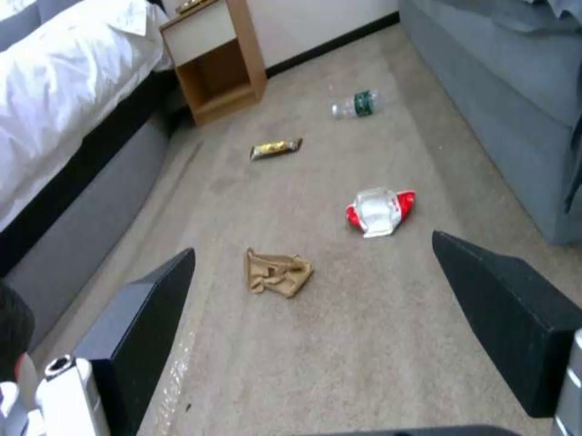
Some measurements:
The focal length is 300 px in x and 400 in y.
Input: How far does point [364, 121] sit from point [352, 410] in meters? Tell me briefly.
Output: approx 0.78 meters
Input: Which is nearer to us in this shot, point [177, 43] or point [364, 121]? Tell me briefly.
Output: Point [364, 121] is nearer.
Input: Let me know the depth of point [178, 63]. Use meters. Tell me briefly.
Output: The depth is 1.58 meters.
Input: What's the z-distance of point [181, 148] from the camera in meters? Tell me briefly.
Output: Roughly 1.58 meters from the viewpoint.
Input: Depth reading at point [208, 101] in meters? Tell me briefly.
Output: Roughly 1.76 meters.
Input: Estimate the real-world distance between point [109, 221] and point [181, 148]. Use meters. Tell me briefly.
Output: It's about 0.57 meters.
